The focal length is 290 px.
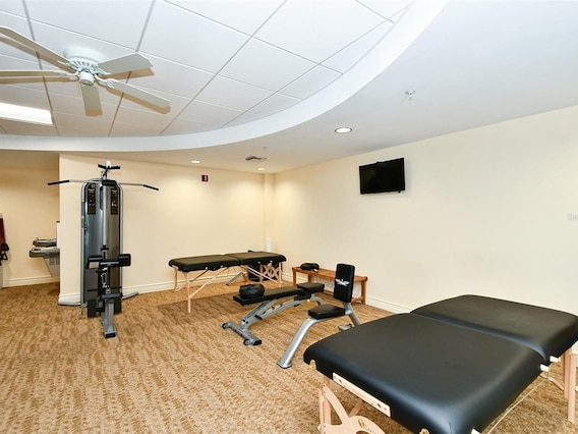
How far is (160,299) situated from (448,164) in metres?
4.46

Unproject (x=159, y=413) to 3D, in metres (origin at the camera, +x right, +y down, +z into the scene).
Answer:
(-0.86, 1.30, 1.88)

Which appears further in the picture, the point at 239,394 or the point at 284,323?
the point at 284,323

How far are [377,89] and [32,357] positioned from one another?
12.4 ft

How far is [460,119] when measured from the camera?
291 centimetres

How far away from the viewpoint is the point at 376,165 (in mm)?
4076

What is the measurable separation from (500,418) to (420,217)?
2.20m

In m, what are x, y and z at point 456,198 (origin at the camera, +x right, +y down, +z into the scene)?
(1.89, -0.21, 3.35)

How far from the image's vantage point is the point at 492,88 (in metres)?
2.23

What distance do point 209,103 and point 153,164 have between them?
100 inches

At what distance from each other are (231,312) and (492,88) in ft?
12.0

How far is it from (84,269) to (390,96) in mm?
4399

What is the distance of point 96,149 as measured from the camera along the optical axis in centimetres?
408

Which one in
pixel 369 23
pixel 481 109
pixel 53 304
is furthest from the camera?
pixel 53 304

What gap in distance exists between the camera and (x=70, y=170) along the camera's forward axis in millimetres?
4266

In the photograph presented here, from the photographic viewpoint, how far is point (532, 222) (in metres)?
2.81

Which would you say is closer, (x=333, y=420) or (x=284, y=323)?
(x=333, y=420)

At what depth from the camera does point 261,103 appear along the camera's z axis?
296 cm

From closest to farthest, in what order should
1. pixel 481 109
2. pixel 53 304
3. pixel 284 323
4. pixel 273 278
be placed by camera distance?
pixel 481 109 < pixel 284 323 < pixel 53 304 < pixel 273 278

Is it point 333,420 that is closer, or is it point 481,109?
point 333,420

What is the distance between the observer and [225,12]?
1.66 meters

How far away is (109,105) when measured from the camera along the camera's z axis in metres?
2.93

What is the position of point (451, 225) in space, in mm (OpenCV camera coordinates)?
(1860, 99, 3395)
